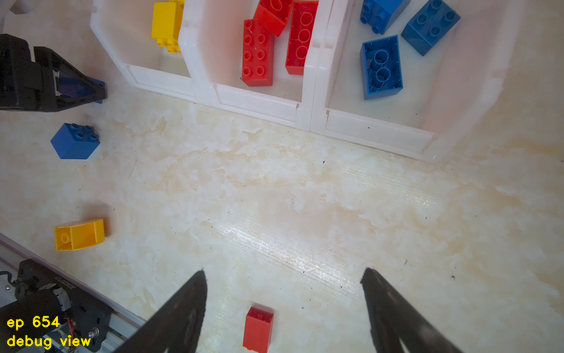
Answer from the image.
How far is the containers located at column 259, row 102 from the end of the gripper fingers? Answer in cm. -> 16.1
